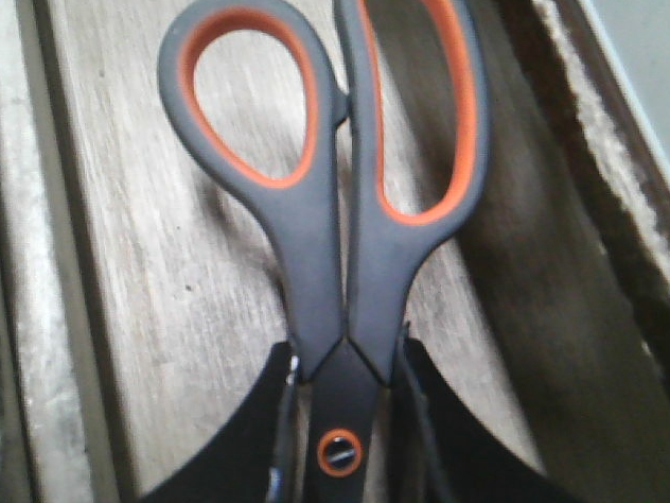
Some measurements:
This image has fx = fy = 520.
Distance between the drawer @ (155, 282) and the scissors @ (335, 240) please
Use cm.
About 6.1 centimeters

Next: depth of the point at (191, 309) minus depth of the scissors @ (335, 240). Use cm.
About 3.3 centimeters

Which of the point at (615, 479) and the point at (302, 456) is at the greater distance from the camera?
The point at (615, 479)

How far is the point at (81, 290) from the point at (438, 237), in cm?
About 9.1 centimeters

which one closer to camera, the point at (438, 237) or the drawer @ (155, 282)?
The point at (438, 237)

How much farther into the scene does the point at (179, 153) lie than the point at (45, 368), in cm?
About 5.8 centimeters

